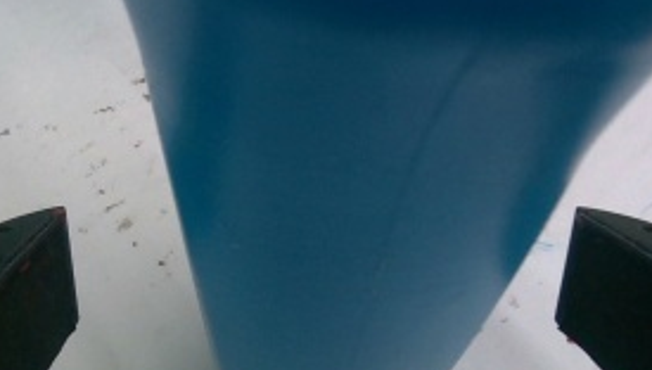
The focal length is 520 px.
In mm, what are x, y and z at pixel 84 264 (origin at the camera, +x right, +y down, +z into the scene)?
(-88, 29, 177)

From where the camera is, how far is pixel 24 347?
0.07 m

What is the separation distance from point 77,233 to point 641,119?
24.7 centimetres

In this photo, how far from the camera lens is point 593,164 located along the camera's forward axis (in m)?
0.23

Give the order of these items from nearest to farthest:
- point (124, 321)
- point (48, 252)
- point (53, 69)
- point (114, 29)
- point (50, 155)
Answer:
1. point (48, 252)
2. point (124, 321)
3. point (50, 155)
4. point (53, 69)
5. point (114, 29)

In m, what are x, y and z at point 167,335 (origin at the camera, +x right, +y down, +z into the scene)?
(-0.053, 0.050, 0.165)

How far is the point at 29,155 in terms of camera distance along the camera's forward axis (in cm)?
20.3

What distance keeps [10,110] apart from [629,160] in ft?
0.89

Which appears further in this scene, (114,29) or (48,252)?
(114,29)

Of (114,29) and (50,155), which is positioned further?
(114,29)

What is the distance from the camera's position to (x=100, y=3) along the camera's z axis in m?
0.27

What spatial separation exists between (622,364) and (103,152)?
19.0 centimetres

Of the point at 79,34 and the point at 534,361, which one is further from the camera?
the point at 79,34

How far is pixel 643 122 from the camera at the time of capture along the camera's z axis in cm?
24.7

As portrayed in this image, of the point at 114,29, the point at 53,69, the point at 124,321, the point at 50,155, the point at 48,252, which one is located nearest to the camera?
the point at 48,252

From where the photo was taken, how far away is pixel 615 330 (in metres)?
0.09

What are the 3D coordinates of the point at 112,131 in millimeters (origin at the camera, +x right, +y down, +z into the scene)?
(-93, -23, 215)

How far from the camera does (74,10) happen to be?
0.26 metres

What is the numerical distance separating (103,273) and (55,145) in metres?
0.07

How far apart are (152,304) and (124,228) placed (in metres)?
0.03

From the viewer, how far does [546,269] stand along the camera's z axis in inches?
7.71

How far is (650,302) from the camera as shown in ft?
0.26
